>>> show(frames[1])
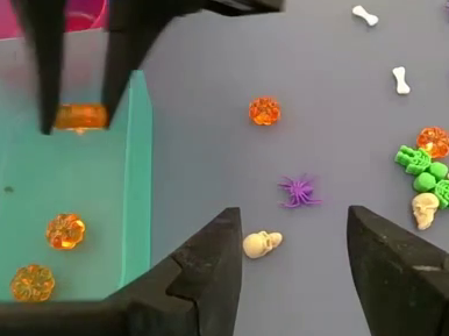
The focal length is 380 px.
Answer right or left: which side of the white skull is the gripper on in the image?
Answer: left
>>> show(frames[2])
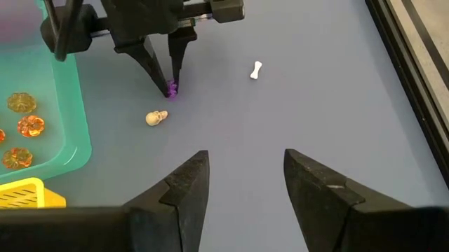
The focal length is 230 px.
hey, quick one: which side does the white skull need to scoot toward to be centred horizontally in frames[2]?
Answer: right
